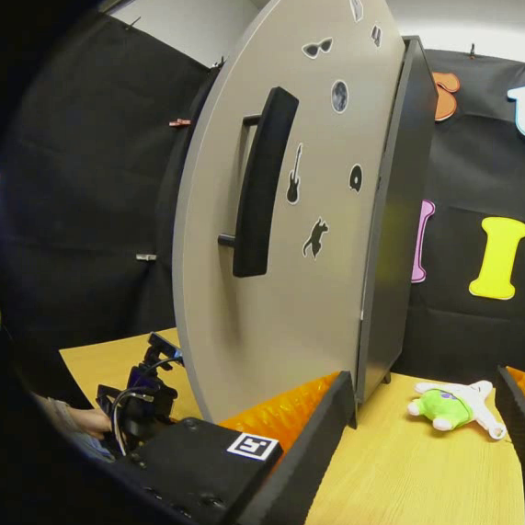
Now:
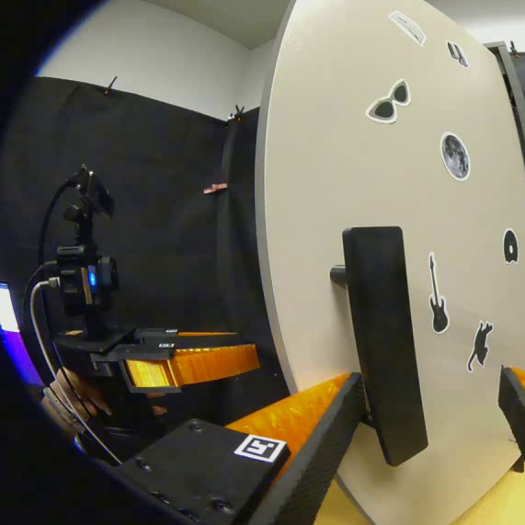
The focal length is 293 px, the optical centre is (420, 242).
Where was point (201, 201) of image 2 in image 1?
[164, 131]
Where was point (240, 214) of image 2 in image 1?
hidden
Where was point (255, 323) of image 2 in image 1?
hidden
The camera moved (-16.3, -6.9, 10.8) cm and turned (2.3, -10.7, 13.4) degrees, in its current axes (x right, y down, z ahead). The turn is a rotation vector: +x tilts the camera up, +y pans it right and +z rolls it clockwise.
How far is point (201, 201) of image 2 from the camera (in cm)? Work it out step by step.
Match in image 1: (164, 131)
Lens distortion: too large to triangulate
Depth ≈ 101.2 cm
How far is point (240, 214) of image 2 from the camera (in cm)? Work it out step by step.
Match in image 1: hidden, so can't triangulate
Depth ≈ 108.9 cm
